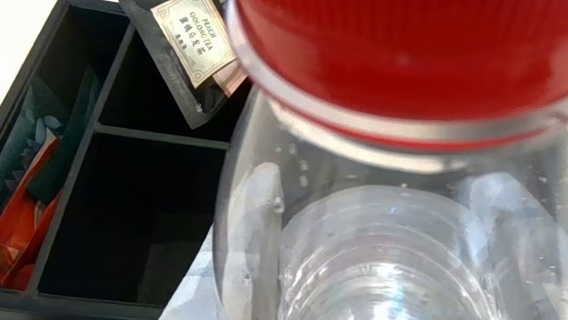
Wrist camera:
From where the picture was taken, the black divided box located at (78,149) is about 8.9 inches away.
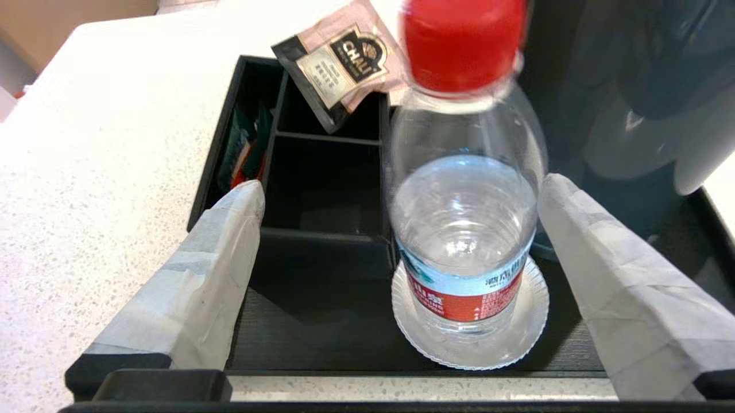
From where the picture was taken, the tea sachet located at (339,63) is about 12.5 inches away.
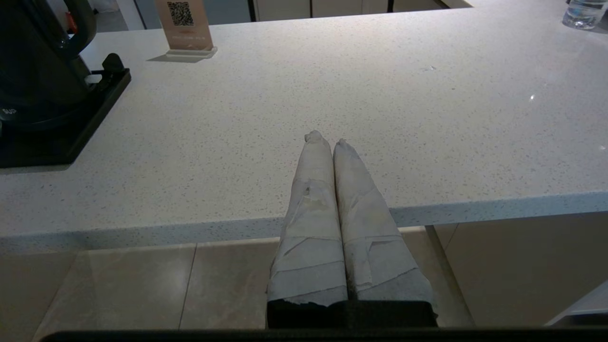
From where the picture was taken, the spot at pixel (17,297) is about 41.1 inches away.
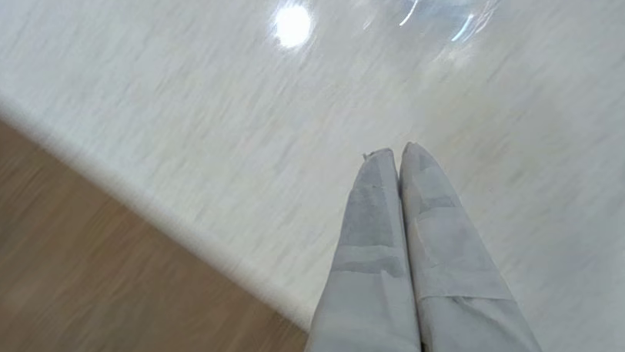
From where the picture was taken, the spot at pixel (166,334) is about 41.7 inches away.
